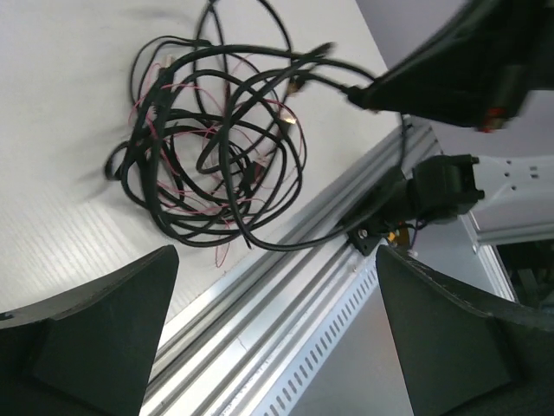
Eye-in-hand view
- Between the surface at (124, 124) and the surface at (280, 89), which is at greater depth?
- the surface at (280, 89)
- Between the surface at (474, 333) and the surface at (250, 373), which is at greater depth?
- the surface at (250, 373)
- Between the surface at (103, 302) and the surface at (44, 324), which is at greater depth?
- the surface at (103, 302)
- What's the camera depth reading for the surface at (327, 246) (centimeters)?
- 46.5 cm
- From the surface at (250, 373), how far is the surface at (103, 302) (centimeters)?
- 29.8 cm
